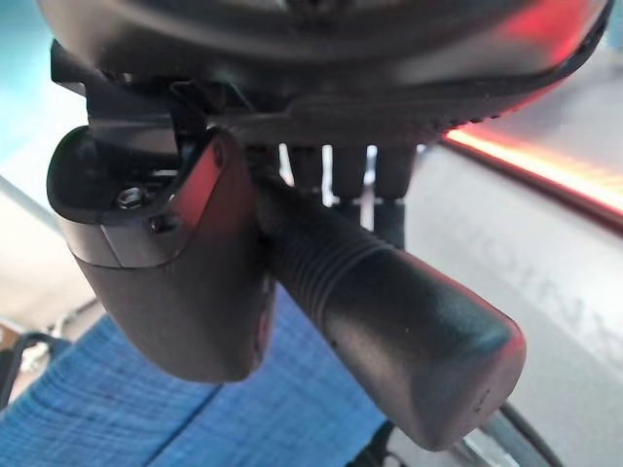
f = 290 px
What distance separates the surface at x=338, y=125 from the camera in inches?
About 2.6 inches.
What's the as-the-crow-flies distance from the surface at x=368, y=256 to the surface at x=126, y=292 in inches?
About 2.1 inches.
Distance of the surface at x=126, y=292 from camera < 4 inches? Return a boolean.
True
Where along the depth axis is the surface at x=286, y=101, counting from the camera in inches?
About 2.3 inches.
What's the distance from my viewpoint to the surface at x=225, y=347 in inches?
About 3.0 inches.
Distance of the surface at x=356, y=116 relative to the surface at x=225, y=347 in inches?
About 2.5 inches.
